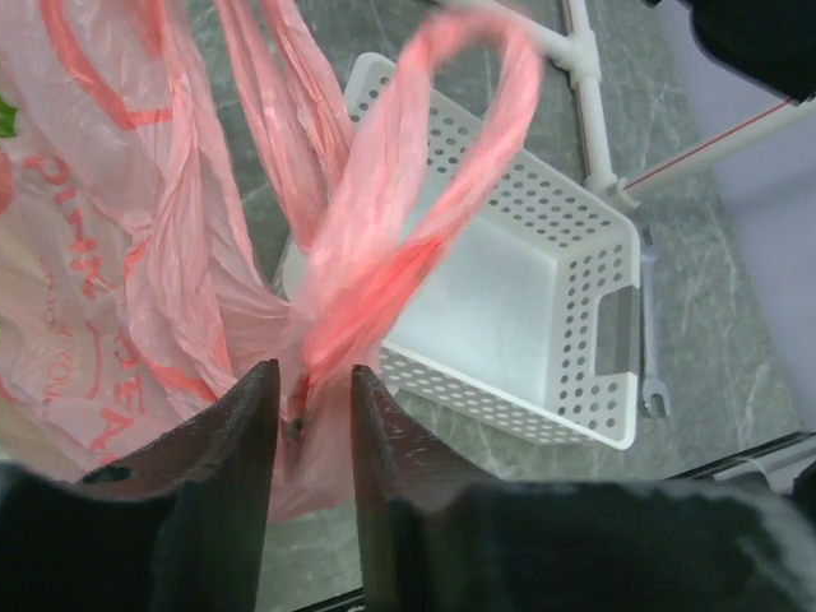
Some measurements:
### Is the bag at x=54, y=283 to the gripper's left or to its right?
Left.

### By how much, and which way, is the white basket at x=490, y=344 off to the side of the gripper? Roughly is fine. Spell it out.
Right by fourteen centimetres.

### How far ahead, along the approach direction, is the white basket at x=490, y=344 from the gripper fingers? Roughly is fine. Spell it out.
Twenty centimetres.

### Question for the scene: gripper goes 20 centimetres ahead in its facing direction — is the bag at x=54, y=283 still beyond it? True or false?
False.

